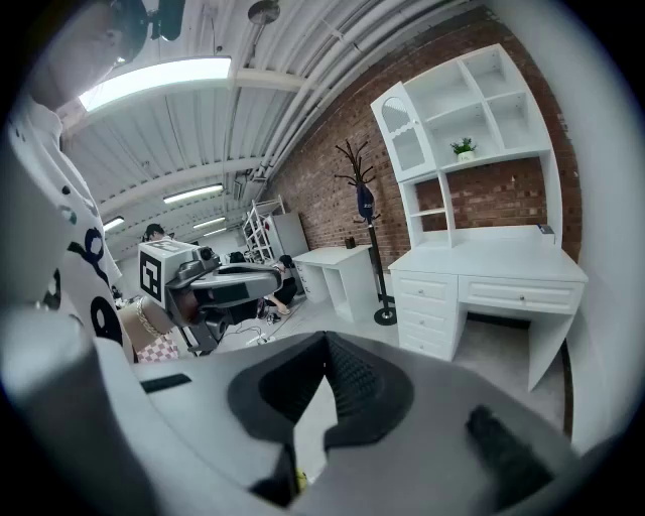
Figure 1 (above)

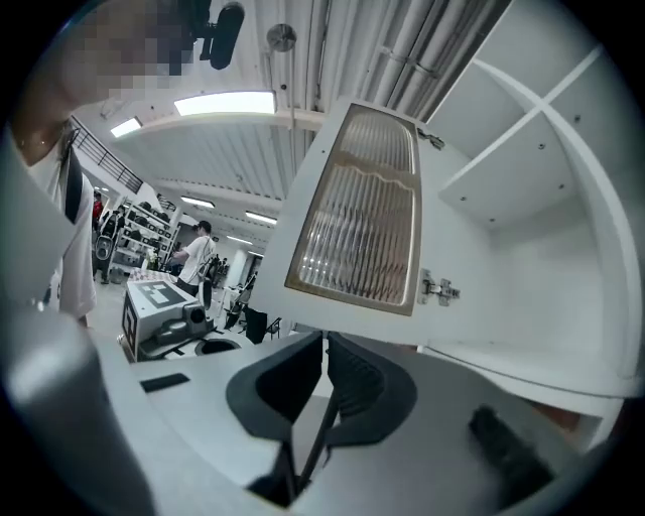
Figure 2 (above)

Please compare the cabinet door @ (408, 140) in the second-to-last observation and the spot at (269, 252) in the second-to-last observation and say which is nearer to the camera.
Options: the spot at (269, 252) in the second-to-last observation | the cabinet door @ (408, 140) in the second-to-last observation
the cabinet door @ (408, 140) in the second-to-last observation

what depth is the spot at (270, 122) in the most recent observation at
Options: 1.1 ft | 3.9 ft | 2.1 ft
3.9 ft

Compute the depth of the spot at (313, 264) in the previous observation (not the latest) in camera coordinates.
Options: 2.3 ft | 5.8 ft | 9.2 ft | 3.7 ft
5.8 ft

